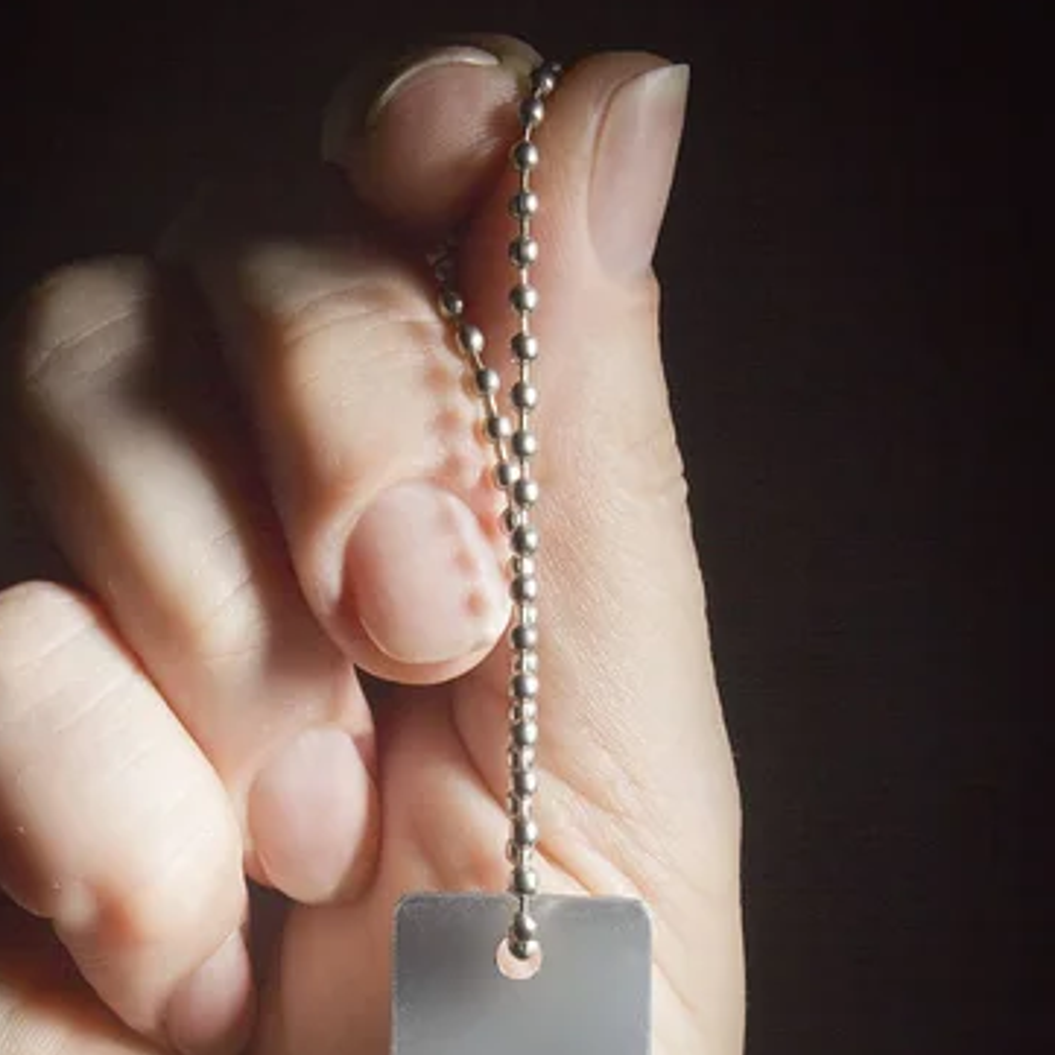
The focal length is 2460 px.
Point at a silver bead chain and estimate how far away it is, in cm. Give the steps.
Location: (518, 504)
Opposite edges: (527, 960), (536, 74)
Size in the image = √((536 - 527)² + (960 - 74)²) = 886 px
Actual size ≈ 7.3 cm
Distance = focal length · actual size / size in the image = 2460 · 7.3 / 886 = 20.3 cm
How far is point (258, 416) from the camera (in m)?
0.21
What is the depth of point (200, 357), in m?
0.21
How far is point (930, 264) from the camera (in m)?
0.24
